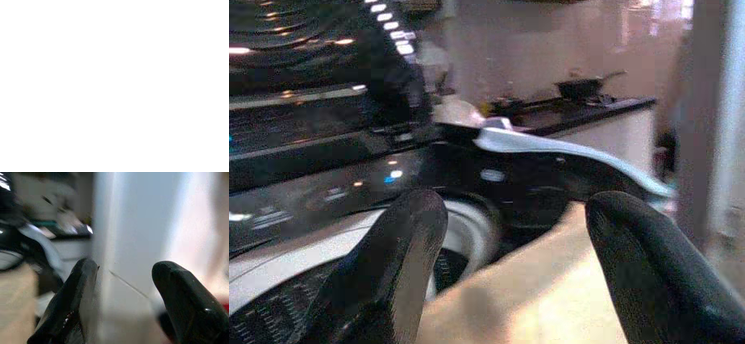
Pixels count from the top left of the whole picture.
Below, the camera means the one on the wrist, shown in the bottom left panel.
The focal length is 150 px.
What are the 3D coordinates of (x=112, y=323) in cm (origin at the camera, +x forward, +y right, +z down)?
(31.6, -0.3, 15.0)

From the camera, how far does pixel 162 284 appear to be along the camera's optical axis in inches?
3.50

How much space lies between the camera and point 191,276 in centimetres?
7.3

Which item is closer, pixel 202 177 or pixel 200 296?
pixel 200 296

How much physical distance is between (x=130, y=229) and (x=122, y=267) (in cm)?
7.2

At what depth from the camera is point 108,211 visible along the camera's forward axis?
277mm

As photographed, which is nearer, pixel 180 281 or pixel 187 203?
pixel 180 281

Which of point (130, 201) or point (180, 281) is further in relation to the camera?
point (130, 201)

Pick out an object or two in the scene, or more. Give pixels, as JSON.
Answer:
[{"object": "white wall", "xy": [143, 226]}]

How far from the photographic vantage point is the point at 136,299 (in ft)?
0.835

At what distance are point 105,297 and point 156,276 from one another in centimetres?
24.8

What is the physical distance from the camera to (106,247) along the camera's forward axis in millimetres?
298

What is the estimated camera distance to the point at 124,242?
10.07 inches

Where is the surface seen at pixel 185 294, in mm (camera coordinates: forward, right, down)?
(66, 33, 18)

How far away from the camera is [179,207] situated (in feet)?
0.771

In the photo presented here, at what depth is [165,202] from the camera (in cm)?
21.2

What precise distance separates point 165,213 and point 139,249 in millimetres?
67
